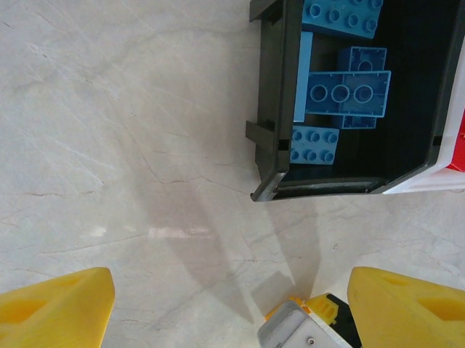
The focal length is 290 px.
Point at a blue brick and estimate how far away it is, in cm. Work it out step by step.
Position in the image: (335, 93)
Edges: (347, 115), (349, 73)
Apparent size = sqrt((349 - 347)^2 + (115 - 73)^2) = 42 px
Physical size: about 3.0 cm
Depth = focal length * physical size / apparent size = 290 * 3.0 / 42 = 20.7 cm
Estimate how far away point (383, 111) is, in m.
0.206
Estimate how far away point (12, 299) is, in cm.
6.9
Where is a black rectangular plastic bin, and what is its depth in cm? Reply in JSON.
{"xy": [422, 32], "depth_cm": 19.5}
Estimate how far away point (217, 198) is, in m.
0.258
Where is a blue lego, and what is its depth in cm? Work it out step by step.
Position in the image: (314, 144)
Edges: (312, 164), (316, 127)
Apparent size = sqrt((316 - 312)^2 + (164 - 127)^2) = 37 px
Physical size: about 3.1 cm
Depth = focal length * physical size / apparent size = 290 * 3.1 / 37 = 24.3 cm
